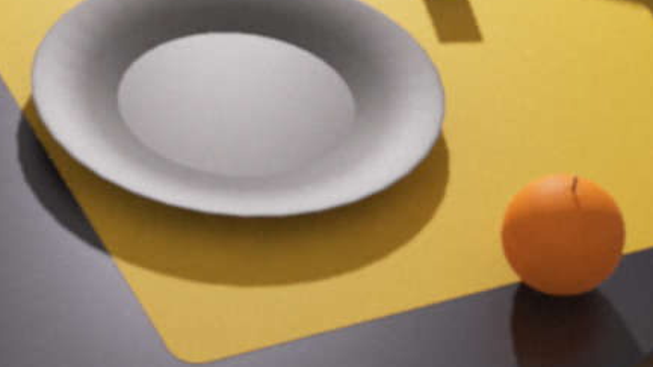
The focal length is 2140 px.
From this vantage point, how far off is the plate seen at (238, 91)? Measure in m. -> 1.38 metres
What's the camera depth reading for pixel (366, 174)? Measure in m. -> 1.31 metres
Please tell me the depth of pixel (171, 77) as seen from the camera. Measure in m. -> 1.38 metres
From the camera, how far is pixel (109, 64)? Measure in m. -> 1.38 metres
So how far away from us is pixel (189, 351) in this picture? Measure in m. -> 1.19 metres
